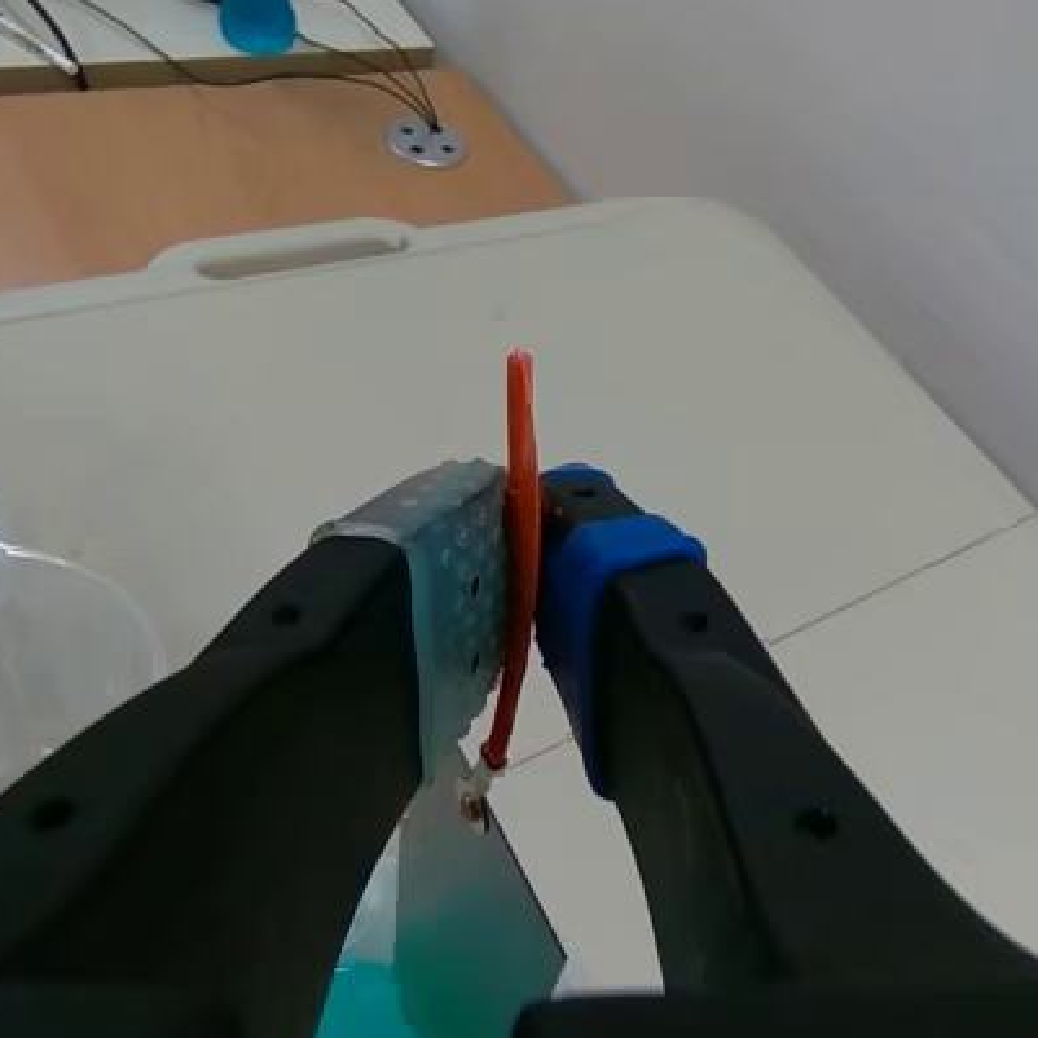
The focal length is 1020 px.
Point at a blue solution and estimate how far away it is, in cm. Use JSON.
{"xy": [254, 14], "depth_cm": 93.2}
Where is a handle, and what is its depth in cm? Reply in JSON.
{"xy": [278, 252], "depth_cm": 48.4}
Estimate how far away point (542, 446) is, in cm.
44.3
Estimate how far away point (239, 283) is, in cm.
44.9
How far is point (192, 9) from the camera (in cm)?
95.6
